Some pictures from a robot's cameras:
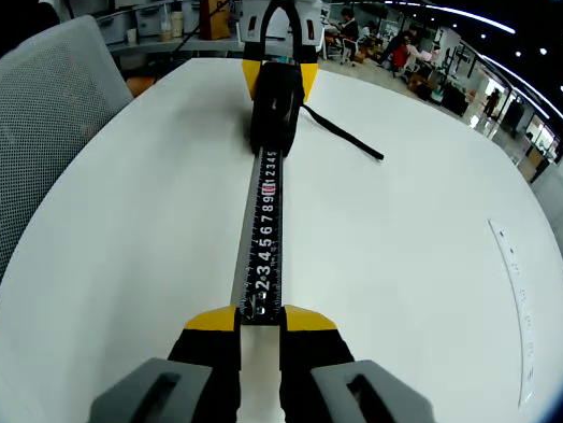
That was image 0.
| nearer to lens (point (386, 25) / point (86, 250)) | point (86, 250) |
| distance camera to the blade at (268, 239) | 153 mm |
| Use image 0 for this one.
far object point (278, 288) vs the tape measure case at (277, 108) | the tape measure case at (277, 108) |
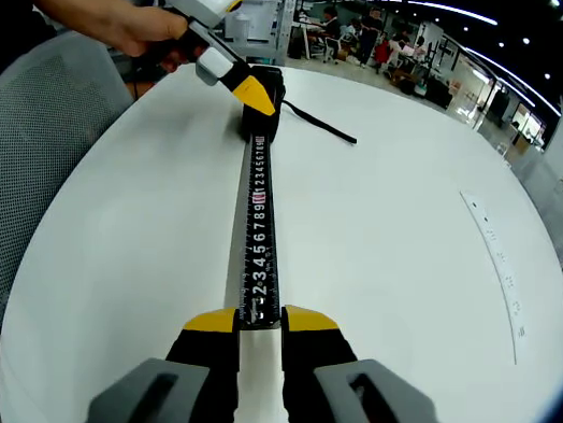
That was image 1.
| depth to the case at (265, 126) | 256 mm |
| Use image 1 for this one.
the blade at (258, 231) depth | 160 mm |
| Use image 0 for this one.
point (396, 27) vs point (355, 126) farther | point (396, 27) |
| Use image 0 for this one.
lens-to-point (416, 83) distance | 3513 mm |
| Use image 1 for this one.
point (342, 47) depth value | 3939 mm |
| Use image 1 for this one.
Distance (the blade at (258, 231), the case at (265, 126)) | 149 mm |
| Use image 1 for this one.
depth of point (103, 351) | 103 mm |
